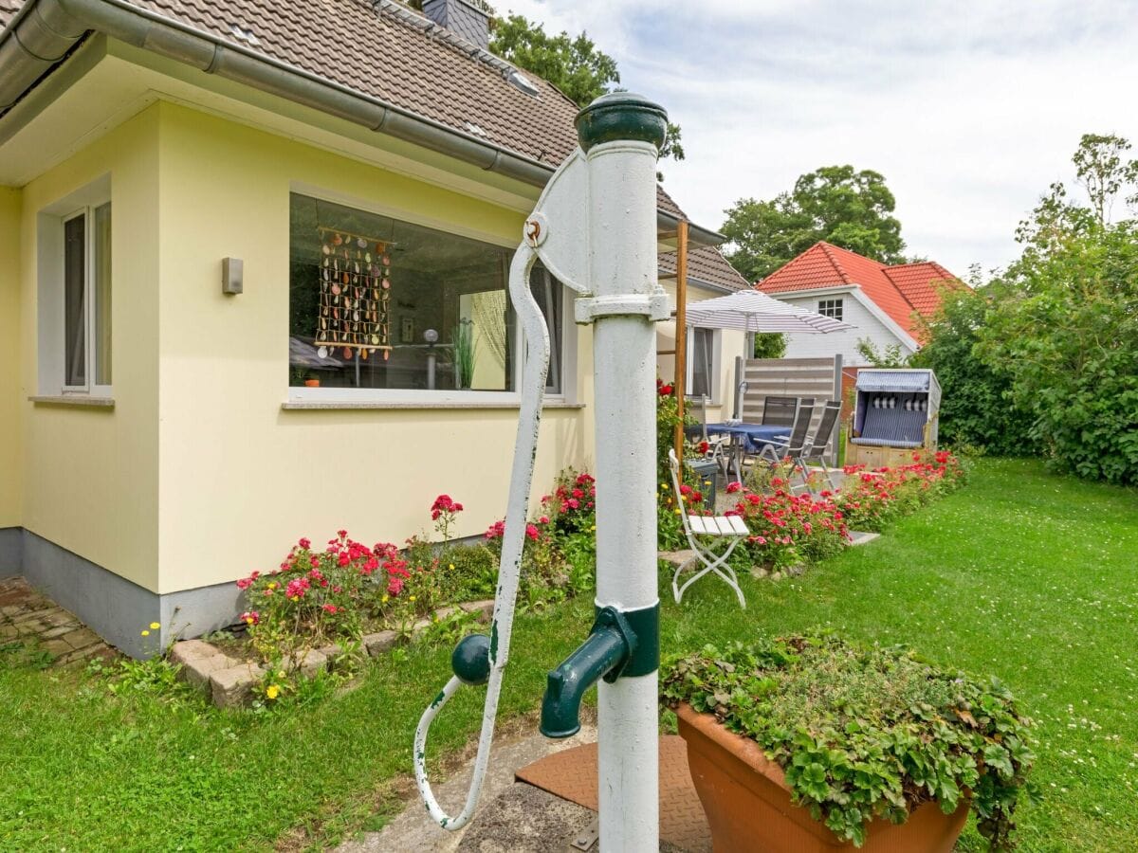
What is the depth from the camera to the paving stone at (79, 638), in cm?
421.1
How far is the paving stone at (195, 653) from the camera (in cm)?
363.9
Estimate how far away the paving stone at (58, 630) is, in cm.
430.9
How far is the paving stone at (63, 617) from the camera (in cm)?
452.7
